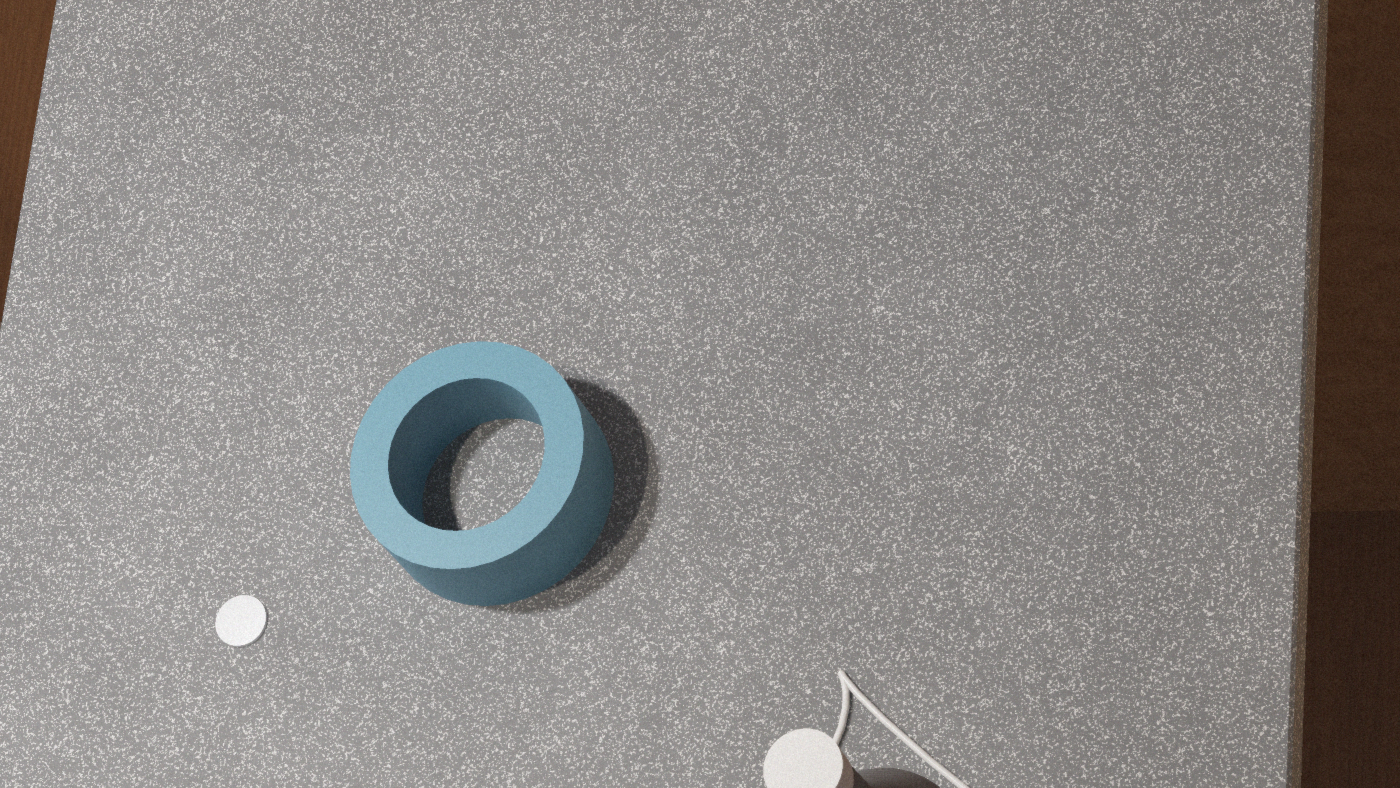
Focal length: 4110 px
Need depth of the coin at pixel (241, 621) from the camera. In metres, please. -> Approximately 1.94 m
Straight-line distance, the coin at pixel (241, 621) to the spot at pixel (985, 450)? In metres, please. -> Approximately 0.36 m
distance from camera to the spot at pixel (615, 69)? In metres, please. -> Approximately 2.00 m
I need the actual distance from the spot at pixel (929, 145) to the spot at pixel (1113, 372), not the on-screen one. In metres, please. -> Approximately 0.15 m
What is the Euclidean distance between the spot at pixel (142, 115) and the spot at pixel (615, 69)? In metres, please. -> Approximately 0.25 m
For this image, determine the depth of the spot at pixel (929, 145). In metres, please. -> Approximately 1.94 m
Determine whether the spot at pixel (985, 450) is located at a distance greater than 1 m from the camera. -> Yes
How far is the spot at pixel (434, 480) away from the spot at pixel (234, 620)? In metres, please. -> Approximately 0.11 m
